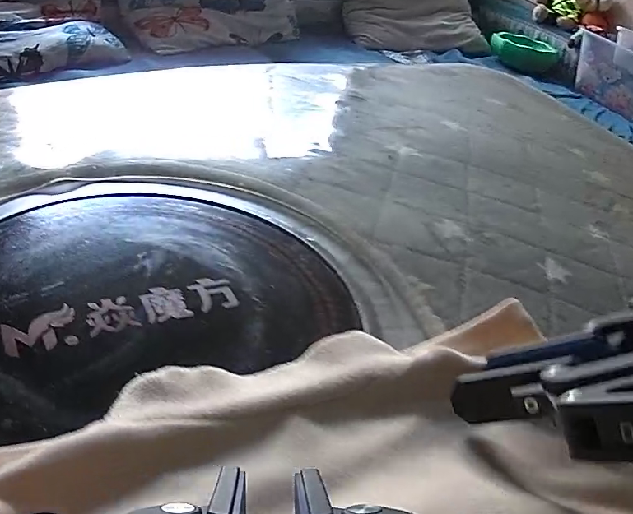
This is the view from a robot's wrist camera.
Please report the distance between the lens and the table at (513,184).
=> 0.478 meters.
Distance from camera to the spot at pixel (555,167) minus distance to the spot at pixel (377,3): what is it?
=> -1.737 meters.
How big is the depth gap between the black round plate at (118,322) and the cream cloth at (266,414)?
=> 0.067 meters.
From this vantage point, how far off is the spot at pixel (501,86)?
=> 0.738 meters.
